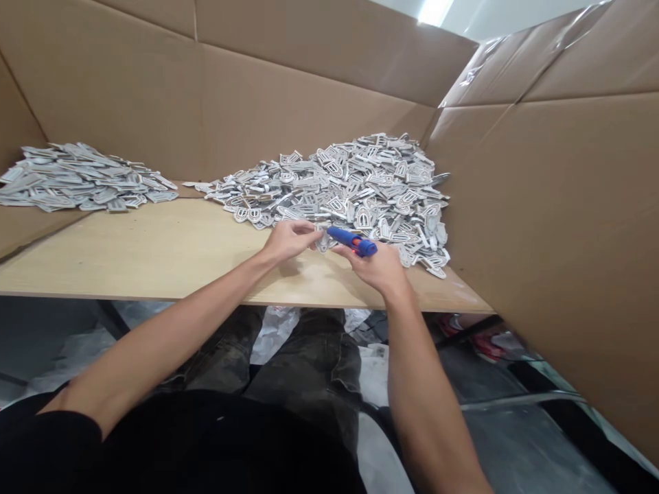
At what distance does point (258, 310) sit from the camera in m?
0.49

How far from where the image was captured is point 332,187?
60.5 centimetres

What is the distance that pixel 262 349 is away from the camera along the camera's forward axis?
83.1 centimetres

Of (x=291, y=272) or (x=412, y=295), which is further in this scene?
(x=291, y=272)

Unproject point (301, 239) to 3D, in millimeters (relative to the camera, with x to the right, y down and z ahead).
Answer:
(-46, -15, 352)

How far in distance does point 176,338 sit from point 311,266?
0.28m

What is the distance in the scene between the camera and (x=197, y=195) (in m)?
0.60

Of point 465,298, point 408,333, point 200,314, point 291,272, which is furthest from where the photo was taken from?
point 465,298

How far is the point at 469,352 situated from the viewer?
1265mm

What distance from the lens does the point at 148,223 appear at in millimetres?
428

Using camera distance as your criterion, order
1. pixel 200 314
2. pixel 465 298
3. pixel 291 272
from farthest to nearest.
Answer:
pixel 465 298, pixel 291 272, pixel 200 314

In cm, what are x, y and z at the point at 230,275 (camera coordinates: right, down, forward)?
(-13.9, 5.3, 29.1)

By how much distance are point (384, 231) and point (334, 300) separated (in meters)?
0.29

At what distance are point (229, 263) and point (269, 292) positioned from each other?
4.31 inches

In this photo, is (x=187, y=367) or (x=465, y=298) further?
(x=465, y=298)

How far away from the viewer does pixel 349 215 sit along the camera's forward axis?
54.7 cm

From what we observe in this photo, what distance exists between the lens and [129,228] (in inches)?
15.81

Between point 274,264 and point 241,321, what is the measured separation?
0.22m

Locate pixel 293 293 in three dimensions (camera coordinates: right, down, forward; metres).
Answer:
(-0.062, 0.106, 0.370)

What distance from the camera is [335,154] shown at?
2.194 ft

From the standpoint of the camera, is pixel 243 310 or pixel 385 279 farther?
pixel 243 310

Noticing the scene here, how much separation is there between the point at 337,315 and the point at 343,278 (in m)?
0.28

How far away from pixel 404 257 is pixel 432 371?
0.31 metres
